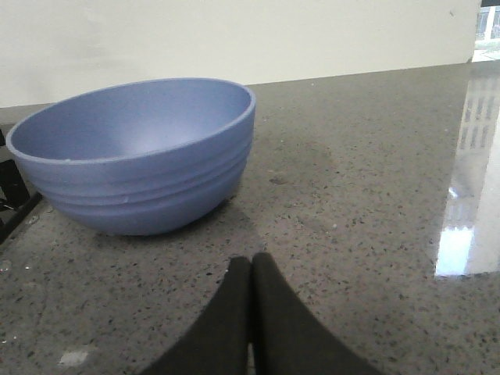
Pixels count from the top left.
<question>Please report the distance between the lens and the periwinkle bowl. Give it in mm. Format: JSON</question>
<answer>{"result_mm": 177}</answer>
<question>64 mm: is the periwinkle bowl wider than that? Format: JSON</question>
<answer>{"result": true}</answer>
